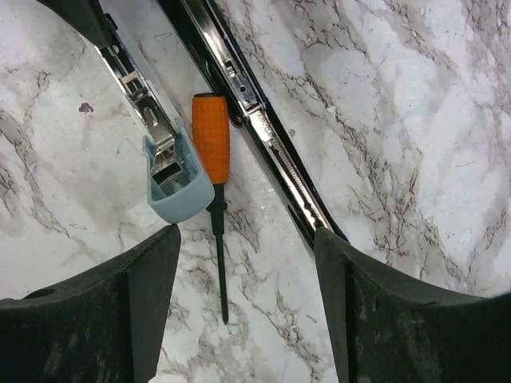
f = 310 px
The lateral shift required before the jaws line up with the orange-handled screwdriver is 2.6 centimetres left.
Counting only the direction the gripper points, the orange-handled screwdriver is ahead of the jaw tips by 9.7 centimetres.
